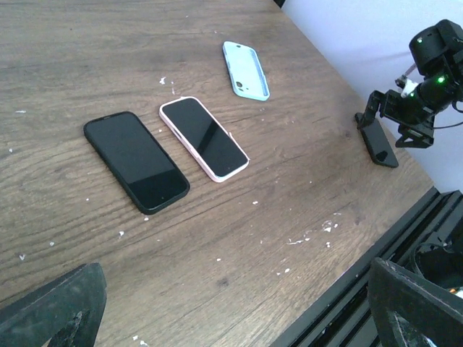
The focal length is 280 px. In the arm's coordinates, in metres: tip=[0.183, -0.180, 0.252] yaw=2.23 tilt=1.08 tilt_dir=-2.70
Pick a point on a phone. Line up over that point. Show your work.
Phone: pixel (142, 166)
Going straight down, the gripper lands at: (143, 339)
Offset right in the image ≈ -0.037 m
Offset up in the image ≈ 0.193 m
Image right, in the arm's axes = (cos(yaw), sin(yaw)) = (cos(2.23), sin(2.23)) = (-0.612, 0.790)
Image up, in the arm's axes = (-sin(yaw), cos(yaw)) = (-0.790, -0.612)
Move = offset right × image right + offset up × image up = -0.037 × (-0.612, 0.790) + 0.193 × (-0.790, -0.612) = (-0.130, -0.147) m
Goal = tip + move = (0.183, -0.180) + (-0.130, -0.147) = (0.053, -0.327) m
Length of the move = √((-0.130)² + (-0.147)²) = 0.196 m
Already lined up (within 0.02 m)? 0.196 ≥ 0.02, so no
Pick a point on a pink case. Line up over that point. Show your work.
Pink case: pixel (190, 148)
Going straight down, the gripper lands at: (143, 339)
Offset right in the image ≈ 0.023 m
Offset up in the image ≈ 0.244 m
Image right, in the arm's axes = (cos(yaw), sin(yaw)) = (cos(2.23), sin(2.23)) = (-0.612, 0.790)
Image up, in the arm's axes = (-sin(yaw), cos(yaw)) = (-0.790, -0.612)
Move = offset right × image right + offset up × image up = 0.023 × (-0.612, 0.790) + 0.244 × (-0.790, -0.612) = (-0.207, -0.131) m
Goal = tip + move = (0.183, -0.180) + (-0.207, -0.131) = (-0.024, -0.311) m
Length of the move = √((-0.207)² + (-0.131)²) = 0.245 m
Already lined up (within 0.02 m)? 0.245 ≥ 0.02, so no
